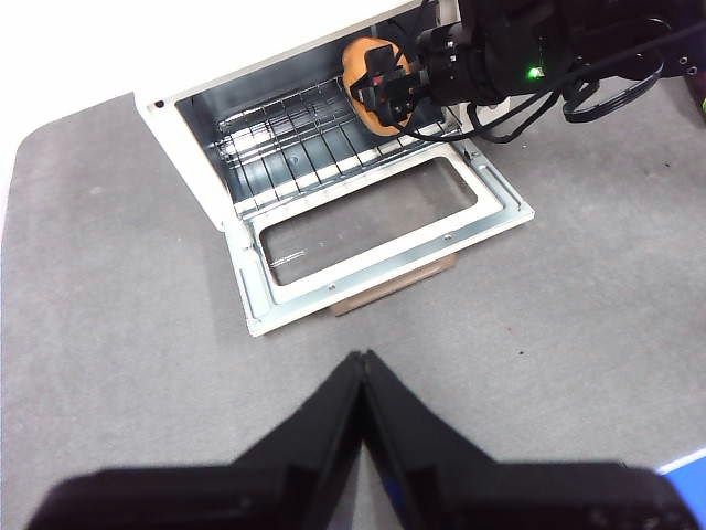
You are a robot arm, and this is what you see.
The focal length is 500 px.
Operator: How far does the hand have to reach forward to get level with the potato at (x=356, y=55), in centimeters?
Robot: 43.2cm
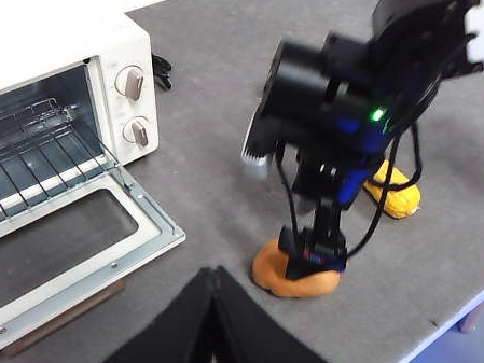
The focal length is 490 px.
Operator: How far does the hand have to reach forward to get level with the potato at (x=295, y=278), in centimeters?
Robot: 34.4cm
